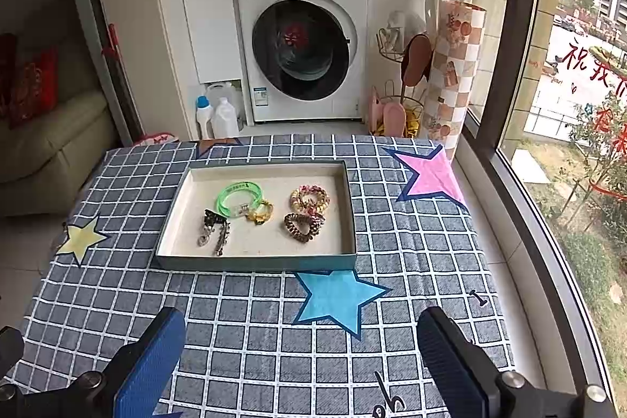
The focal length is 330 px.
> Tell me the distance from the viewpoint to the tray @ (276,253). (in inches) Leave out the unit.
19
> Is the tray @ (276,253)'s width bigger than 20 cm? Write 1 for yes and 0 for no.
1
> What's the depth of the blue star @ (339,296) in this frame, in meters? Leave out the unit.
0.43
